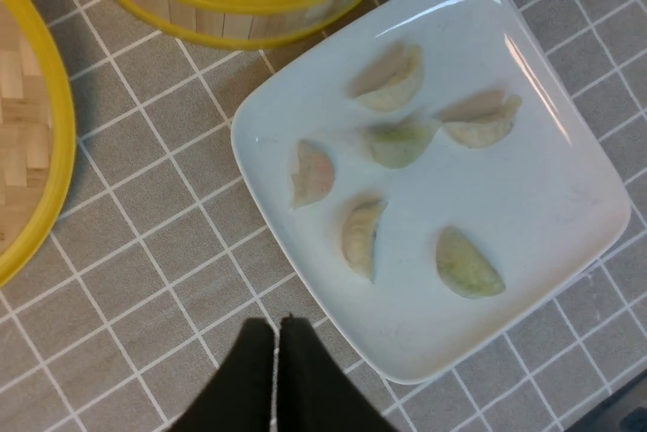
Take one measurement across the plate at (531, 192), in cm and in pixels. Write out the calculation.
True size ≈ 24.0 cm
Opposite edges: (339, 32), (518, 321)
Apparent size = √((518 - 339)² + (321 - 32)²) = 340 px
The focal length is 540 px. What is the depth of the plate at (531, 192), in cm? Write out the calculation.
Distance = focal length · true size / apparent size = 540 · 24.0 / 340 = 38.1 cm
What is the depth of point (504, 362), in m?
0.40
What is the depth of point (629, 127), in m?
0.42
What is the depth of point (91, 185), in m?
0.37
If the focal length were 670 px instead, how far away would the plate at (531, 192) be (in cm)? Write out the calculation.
Distance = focal length · true size / apparent size = 670 · 24.0 / 340 = 47.3 cm
